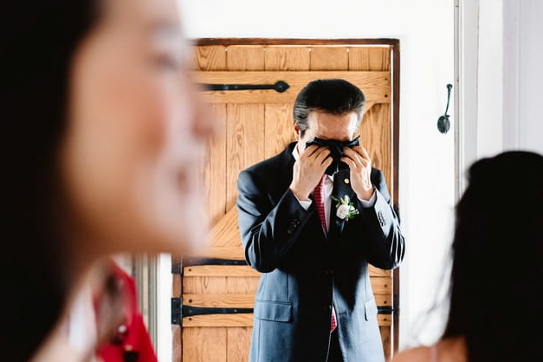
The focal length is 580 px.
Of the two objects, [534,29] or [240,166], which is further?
[240,166]

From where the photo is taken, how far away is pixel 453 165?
1998 mm

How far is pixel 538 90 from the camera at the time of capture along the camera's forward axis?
1632 millimetres

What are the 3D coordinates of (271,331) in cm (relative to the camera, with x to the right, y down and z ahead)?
(0, 45, 176)

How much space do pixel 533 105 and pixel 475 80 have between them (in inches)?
8.5

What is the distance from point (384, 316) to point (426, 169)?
0.85 metres

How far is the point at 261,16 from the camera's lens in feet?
7.50

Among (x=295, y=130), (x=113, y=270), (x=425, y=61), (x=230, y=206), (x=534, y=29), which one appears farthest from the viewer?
(x=230, y=206)

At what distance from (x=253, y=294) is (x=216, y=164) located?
687mm

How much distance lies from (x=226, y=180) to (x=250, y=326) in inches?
29.7

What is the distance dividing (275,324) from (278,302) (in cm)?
7

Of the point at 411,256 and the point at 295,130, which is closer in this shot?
the point at 295,130

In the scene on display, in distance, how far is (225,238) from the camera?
3.02 m

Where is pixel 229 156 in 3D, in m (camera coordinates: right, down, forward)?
(-0.21, -0.12, 2.93)

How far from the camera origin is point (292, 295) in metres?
1.74

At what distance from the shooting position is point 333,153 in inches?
72.7

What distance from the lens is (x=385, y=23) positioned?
251 centimetres

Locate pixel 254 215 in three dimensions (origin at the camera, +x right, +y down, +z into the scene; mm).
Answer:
(-55, 109, 1853)

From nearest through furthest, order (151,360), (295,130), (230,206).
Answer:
(151,360) < (295,130) < (230,206)

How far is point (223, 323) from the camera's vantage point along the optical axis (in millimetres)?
2957

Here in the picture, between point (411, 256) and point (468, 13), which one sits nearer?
point (468, 13)

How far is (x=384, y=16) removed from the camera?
236 cm

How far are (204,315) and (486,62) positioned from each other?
188cm
